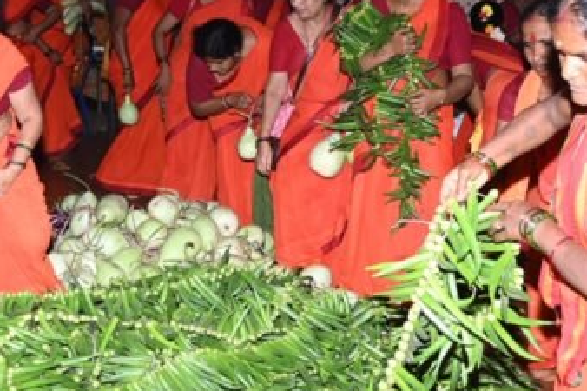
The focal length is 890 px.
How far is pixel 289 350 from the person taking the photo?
184 centimetres

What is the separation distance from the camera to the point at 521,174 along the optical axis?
389cm

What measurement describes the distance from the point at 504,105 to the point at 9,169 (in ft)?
6.42

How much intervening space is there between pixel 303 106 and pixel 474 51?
113cm

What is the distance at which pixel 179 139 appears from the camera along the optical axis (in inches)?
228

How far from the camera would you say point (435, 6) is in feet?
13.3

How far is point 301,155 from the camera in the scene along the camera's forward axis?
4.28m

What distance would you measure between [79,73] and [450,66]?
220 inches

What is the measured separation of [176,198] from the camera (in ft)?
13.5

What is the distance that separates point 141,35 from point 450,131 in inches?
123

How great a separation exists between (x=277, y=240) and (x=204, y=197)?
1.35m

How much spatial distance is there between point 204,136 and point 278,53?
1.54 metres

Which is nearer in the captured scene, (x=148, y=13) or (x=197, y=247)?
(x=197, y=247)

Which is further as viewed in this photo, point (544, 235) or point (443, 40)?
point (443, 40)

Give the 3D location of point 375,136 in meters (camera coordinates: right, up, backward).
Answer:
(0.36, 0.26, -3.89)

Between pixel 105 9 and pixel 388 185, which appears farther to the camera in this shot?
pixel 105 9

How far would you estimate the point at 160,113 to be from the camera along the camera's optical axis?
644cm

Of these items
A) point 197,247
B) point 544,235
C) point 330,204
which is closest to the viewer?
point 544,235

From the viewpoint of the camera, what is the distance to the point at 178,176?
19.0 ft

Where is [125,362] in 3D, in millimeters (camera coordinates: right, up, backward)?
(-320, -318, -1689)

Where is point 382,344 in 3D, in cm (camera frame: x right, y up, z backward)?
(20, -33, -197)

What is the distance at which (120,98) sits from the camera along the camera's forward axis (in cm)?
686

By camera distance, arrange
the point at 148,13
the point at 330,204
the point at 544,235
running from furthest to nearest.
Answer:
1. the point at 148,13
2. the point at 330,204
3. the point at 544,235
